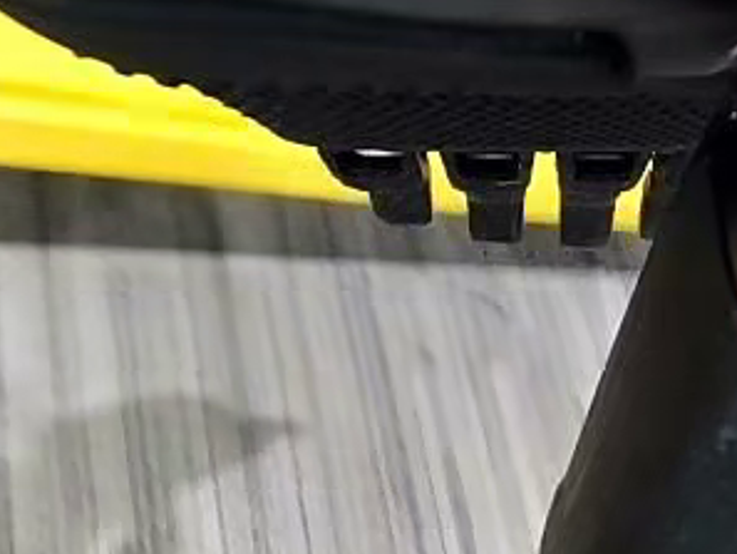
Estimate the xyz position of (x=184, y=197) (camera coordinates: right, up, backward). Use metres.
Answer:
(-0.143, 0.065, -0.673)

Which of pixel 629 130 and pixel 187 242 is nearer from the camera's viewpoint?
pixel 629 130

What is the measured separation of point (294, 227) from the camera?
688 mm

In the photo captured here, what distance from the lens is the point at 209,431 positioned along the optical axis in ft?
1.982

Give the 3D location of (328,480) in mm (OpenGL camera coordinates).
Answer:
(-28, -159, -611)

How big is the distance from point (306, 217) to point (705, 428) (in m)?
0.645

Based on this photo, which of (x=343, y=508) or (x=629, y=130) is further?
(x=343, y=508)

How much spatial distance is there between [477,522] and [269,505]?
16.8 cm

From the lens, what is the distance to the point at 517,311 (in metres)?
0.724

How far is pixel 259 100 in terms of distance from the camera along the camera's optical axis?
0.255 feet

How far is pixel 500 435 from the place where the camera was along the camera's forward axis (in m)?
0.665

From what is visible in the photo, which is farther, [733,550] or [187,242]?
[187,242]

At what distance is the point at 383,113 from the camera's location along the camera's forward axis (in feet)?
0.256

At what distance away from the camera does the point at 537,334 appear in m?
0.719

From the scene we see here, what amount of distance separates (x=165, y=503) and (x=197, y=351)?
0.112 meters

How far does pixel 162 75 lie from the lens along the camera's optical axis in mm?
70

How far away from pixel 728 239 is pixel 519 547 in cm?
62.5

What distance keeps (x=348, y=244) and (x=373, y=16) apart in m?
0.639

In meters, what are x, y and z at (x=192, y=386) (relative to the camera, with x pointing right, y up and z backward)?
(-0.126, -0.082, -0.614)

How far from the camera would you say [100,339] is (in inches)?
24.08
